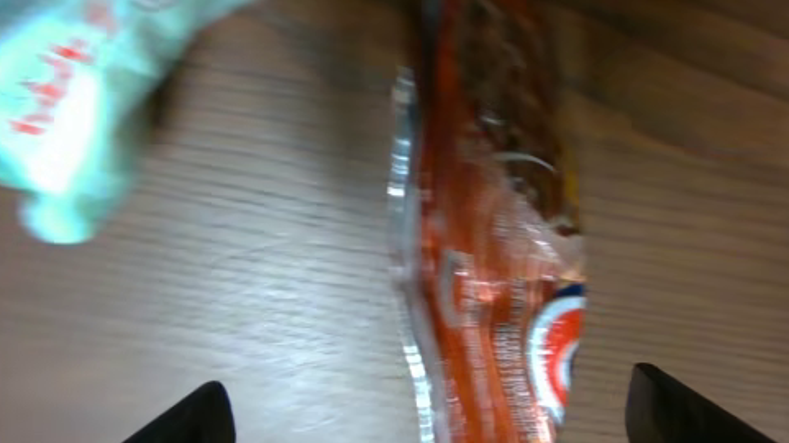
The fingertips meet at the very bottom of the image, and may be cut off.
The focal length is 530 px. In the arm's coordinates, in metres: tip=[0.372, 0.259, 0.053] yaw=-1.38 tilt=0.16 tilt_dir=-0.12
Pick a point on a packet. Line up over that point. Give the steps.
Packet: pixel (489, 269)
Spot straight below the gripper: (407, 289)
Error right in the image: about 0.017 m
Error up in the image: about 0.020 m
Image right, in the arm's axes = (cos(yaw), sin(yaw)) = (cos(-1.38), sin(-1.38)) = (0.190, -0.982)
Image up, in the arm's axes = (-sin(yaw), cos(yaw)) = (0.982, 0.190)
Move = error right * image right + error up * image up = 0.017 * (0.190, -0.982) + 0.020 * (0.982, 0.190) = (0.023, -0.013) m
Goal = tip + move = (0.372, 0.259) + (0.023, -0.013) = (0.395, 0.246) m
Length of the move = sqrt(0.023^2 + (-0.013)^2) = 0.026 m
Already lined up (within 0.02 m)? 0.026 >= 0.02, so no
